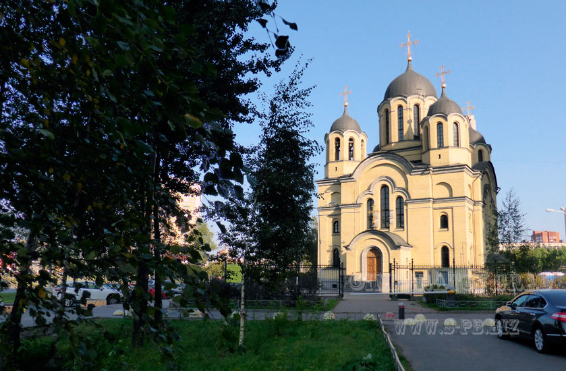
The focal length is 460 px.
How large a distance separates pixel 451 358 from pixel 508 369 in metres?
1.18

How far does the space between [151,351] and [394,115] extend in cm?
3603

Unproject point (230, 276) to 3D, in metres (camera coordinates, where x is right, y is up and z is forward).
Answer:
(-1.31, -2.28, 11.39)

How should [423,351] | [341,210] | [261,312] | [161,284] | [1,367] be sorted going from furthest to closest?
[341,210] > [261,312] > [423,351] > [1,367] > [161,284]

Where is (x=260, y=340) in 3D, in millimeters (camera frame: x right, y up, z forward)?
(-614, -4273, 12617)

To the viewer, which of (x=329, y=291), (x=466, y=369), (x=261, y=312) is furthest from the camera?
(x=329, y=291)

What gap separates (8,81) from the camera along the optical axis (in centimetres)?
331

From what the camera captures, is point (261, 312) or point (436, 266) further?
point (436, 266)

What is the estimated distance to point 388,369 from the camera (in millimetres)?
7934

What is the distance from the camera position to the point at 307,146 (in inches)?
477

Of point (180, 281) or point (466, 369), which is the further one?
point (466, 369)

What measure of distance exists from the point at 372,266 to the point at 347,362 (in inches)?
1162

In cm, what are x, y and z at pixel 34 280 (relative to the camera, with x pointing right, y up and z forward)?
(-131, -50, 241)

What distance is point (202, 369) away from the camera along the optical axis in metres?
9.80

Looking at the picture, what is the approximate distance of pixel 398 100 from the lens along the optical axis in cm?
4269

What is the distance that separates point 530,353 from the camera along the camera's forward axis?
10156 millimetres

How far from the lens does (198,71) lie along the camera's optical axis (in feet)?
6.02

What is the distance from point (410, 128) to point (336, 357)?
36042 mm

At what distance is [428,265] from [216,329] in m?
27.3

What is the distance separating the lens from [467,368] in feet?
28.3

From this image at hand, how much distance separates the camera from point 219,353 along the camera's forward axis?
11.5 metres

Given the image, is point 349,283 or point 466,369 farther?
point 349,283

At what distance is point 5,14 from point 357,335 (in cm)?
1162
